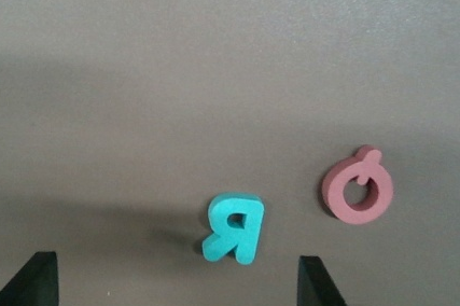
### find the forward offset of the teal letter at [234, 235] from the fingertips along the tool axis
3.6 cm

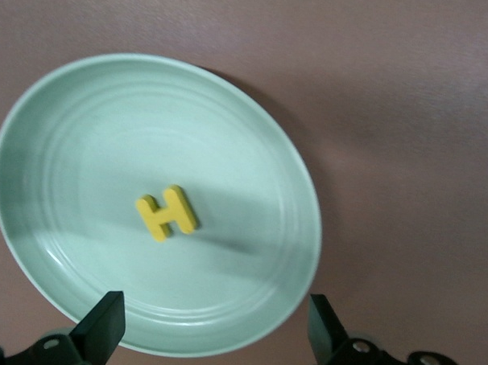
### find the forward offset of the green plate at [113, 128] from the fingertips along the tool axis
3.2 cm

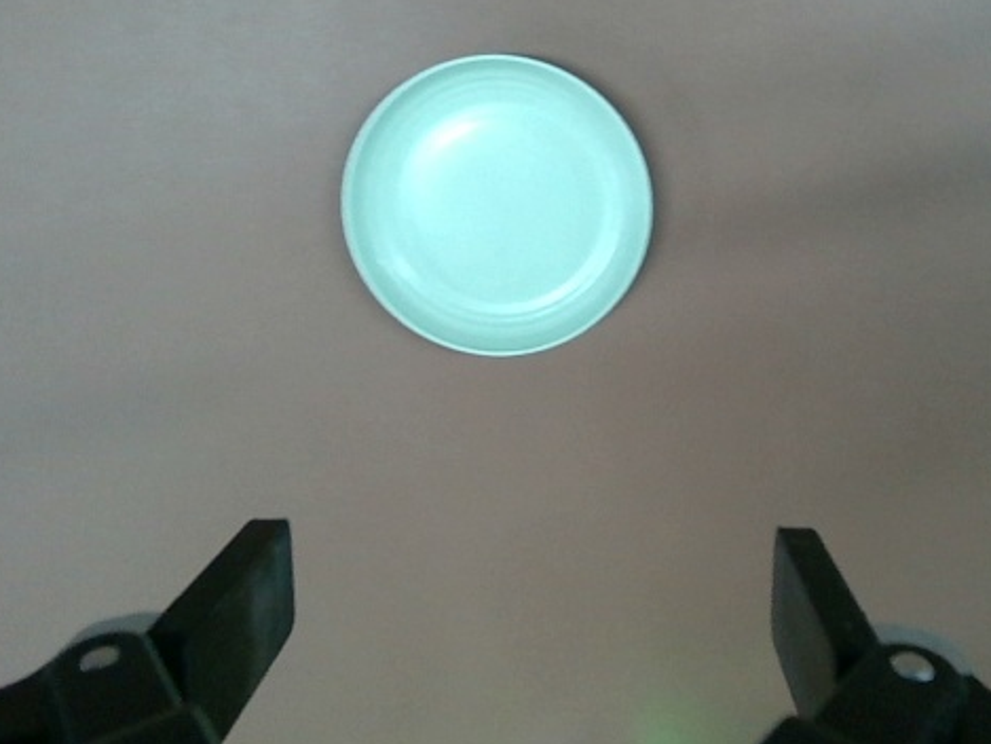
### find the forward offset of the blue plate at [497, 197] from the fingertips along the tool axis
39.7 cm

